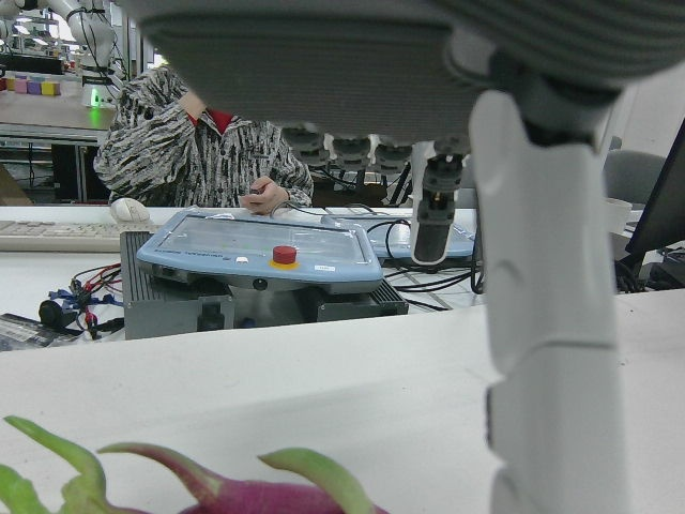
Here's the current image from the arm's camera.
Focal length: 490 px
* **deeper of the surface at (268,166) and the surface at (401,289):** surface at (268,166)
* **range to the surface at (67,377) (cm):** 38.1
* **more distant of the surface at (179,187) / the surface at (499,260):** surface at (179,187)
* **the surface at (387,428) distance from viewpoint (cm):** 37.0
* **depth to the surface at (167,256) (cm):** 58.1
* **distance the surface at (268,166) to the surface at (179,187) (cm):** 24.1
